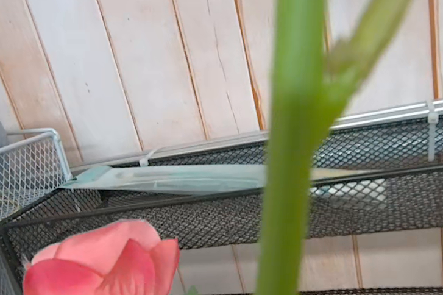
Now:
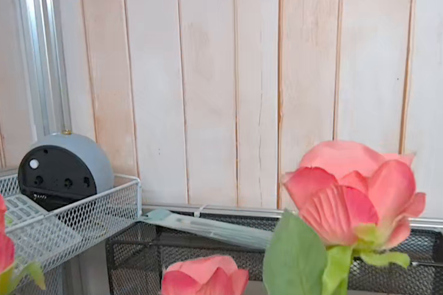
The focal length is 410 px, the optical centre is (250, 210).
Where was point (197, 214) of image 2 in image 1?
[144, 161]
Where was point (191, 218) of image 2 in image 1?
[135, 169]
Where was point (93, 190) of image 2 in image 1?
out of view
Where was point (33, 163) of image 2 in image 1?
out of view
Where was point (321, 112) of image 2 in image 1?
out of view
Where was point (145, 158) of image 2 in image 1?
[73, 102]
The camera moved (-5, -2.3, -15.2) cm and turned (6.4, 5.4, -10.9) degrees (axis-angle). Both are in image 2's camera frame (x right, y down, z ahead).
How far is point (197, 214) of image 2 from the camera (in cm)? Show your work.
Same point in image 1: (144, 161)
Lens distortion: small
Without the rotation = (144, 161) rotated by (-6.4, -5.4, 10.9) degrees = (110, 183)
Shift in x = 110 - 197 = -87 px
Pixels from centre = 110 - 250 = -140 px
Depth = (focal length * move right - pixels from centre * move ahead) / shift = (410 * (-5) - (-140) * (-15.2)) / (-87) = (-2050 - 2128) / (-87) = -4178 / (-87) = 48.0 cm
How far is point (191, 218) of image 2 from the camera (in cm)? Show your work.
Same point in image 1: (135, 169)
Lens distortion: small
Without the rotation = (135, 169) rotated by (-6.4, -5.4, 10.9) degrees = (99, 189)
Shift in x = 99 - 191 = -92 px
Pixels from centre = 99 - 250 = -151 px
Depth = (focal length * move right - pixels from centre * move ahead) / shift = (410 * (-5) - (-151) * (-15.2)) / (-92) = (-2050 - 2295.2) / (-92) = -4345.2 / (-92) = 47.2 cm
